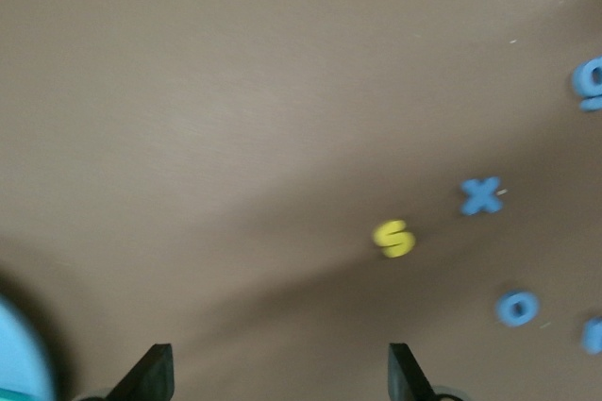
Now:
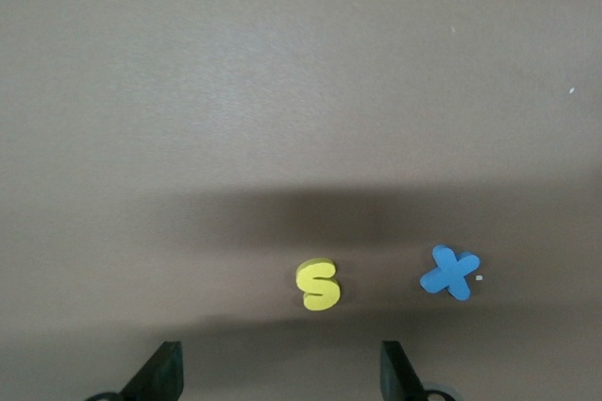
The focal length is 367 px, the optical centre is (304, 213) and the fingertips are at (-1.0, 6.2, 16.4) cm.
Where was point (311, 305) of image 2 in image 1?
[393, 253]
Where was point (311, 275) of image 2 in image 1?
[384, 233]
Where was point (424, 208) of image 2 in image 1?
[443, 159]
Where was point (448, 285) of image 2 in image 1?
[481, 205]
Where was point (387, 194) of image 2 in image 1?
[414, 160]
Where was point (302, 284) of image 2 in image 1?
[379, 242]
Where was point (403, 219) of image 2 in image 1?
[432, 172]
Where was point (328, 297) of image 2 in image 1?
[406, 243]
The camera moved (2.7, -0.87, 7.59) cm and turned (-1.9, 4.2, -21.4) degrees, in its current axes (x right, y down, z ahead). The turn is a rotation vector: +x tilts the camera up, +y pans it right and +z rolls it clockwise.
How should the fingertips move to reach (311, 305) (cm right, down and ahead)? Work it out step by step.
Match in image 1: (393, 253)
Lens distortion: small
With the camera's turn undone = (393, 253) rotated by (1.9, -4.2, 21.4) degrees = (347, 265)
Disparity in y = 265 - 305 = -40 px
Pixels from centre = 265 - 213 = 52 px
Depth = (focal length * move down - pixels from centre * move ahead) / disparity = (367 * (-0.87) - 52 * 7.59) / (-40) = (-319.29 - 394.68) / (-40) = -713.97 / (-40) = 17.8 cm
Right of the camera = (x - centre x) * depth / focal length = (311 - 304) * 17.8 / 367 = 0.3 cm
Down from the camera = (y - centre y) * depth / focal length = (305 - 213) * 17.8 / 367 = 4.5 cm
Offset = (right, down, depth) - fingertips = (0.3, 4.5, 17.8) - (-1.0, 6.2, 16.4) = (1.3, -1.7, 1.4) cm
Would the fingertips close on that exact spot? no
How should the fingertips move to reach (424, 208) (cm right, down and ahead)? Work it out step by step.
Match in image 1: (443, 159)
Lens distortion: small
With the camera's turn undone = (443, 159) rotated by (1.9, -4.2, 21.4) degrees = (426, 197)
Disparity in y = 197 - 208 = -11 px
Pixels from centre = 197 - 213 = -16 px
Depth = (focal length * move down - pixels from centre * move ahead) / disparity = (367 * (-0.87) - (-16) * 7.59) / (-11) = (-319.29 - (-121.44)) / (-11) = -197.85 / (-11) = 18.0 cm
Right of the camera = (x - centre x) * depth / focal length = (424 - 304) * 18.0 / 367 = 5.9 cm
Down from the camera = (y - centre y) * depth / focal length = (208 - 213) * 18.0 / 367 = -0.2 cm
Offset = (right, down, depth) - fingertips = (5.9, -0.2, 18.0) - (-1.0, 6.2, 16.4) = (6.9, -6.4, 1.6) cm
Would the fingertips close on that exact spot? no
